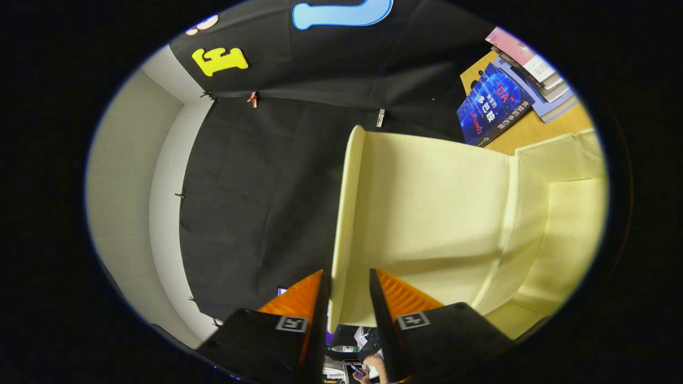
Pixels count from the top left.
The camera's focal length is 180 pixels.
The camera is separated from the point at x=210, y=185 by 30.9 inches.
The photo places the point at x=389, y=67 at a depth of 21.5 inches.
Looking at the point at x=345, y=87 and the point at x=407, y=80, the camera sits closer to the point at x=407, y=80.
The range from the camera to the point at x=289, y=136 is 32.4 inches.
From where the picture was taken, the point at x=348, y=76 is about 25.9 inches away.
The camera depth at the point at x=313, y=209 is 30.3 inches.
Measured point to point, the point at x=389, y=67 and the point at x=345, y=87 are 10.2 inches apart.
